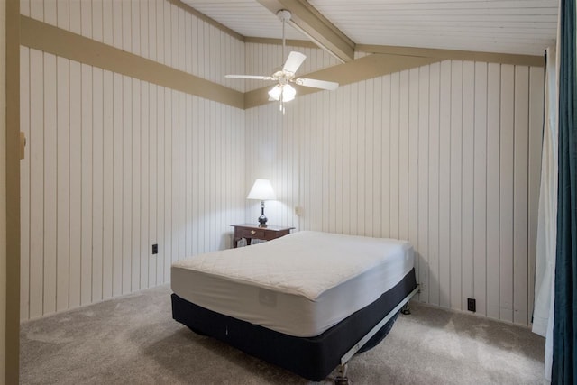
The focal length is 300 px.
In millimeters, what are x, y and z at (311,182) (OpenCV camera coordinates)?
(295, -127, 3904)

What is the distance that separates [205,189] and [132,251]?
1184 mm

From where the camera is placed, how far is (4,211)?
0.67m

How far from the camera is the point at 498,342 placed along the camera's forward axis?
2.25m

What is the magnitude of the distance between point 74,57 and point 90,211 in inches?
57.6

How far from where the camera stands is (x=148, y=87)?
3.44 metres

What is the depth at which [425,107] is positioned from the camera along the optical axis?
118 inches

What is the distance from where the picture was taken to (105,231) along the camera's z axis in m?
3.10

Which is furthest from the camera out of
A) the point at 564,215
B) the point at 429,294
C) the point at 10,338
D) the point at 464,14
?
the point at 429,294

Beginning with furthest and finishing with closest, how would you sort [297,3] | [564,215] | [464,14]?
[297,3] → [464,14] → [564,215]

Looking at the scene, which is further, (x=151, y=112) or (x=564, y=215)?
(x=151, y=112)

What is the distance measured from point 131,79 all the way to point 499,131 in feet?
12.0

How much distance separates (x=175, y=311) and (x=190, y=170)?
204cm

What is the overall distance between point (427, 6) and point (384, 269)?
75.2 inches

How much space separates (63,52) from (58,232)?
5.39 ft

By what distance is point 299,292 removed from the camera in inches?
65.5

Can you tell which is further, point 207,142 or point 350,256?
point 207,142

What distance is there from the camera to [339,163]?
143 inches

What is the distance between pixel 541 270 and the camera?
208cm

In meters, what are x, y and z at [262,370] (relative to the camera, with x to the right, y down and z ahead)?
(-0.16, 1.12, 1.91)

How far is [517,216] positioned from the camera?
101 inches

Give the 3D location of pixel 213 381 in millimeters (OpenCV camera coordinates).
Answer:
(-449, 1128, 1811)
